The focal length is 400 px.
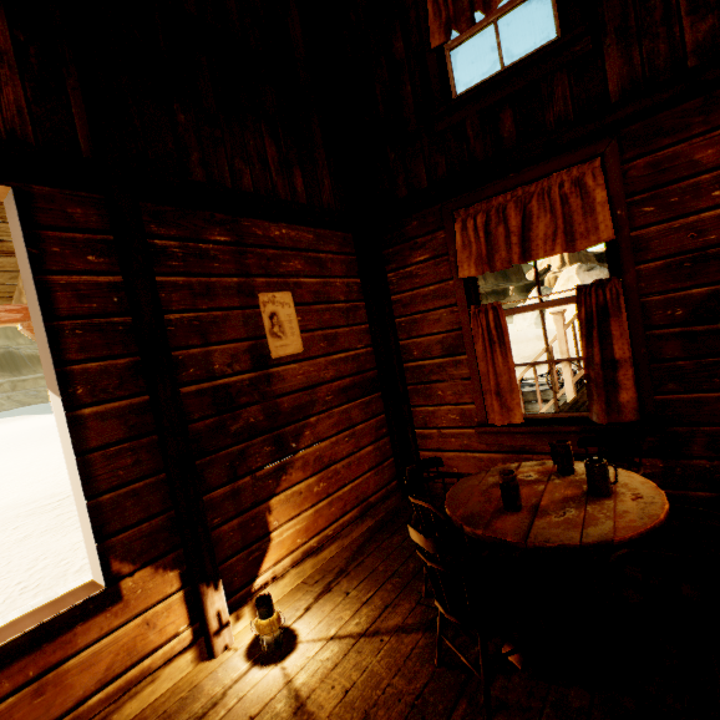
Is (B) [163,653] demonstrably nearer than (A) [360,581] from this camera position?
Yes

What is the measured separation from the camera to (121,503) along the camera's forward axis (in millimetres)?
2258

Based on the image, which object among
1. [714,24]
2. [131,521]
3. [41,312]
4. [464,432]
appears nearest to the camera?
[41,312]

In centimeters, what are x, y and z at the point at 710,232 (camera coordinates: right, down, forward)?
(240, -87, 285)

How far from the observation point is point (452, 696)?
77.8 inches

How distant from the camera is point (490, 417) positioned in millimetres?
3952

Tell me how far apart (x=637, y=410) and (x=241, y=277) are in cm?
332

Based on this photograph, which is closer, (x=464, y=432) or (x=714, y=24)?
(x=714, y=24)

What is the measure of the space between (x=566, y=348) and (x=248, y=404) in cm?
395

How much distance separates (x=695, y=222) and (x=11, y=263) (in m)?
5.31

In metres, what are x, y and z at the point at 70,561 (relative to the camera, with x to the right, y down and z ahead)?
(-4.08, 2.83, 5.39)

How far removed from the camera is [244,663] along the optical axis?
241 cm

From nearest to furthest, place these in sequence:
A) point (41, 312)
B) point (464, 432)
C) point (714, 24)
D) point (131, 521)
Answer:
point (41, 312) < point (131, 521) < point (714, 24) < point (464, 432)

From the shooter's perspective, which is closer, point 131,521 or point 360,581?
point 131,521

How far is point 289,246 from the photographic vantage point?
360 cm

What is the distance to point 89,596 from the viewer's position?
2.08 m

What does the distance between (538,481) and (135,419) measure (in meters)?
2.48

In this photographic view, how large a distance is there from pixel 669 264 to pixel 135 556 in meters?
4.09

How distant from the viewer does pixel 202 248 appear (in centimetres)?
289

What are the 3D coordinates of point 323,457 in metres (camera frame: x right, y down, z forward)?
(-0.34, 0.89, 3.60)

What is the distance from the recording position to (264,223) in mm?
3397

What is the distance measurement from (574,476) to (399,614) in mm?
1442

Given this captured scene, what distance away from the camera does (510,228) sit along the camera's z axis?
3.51 m
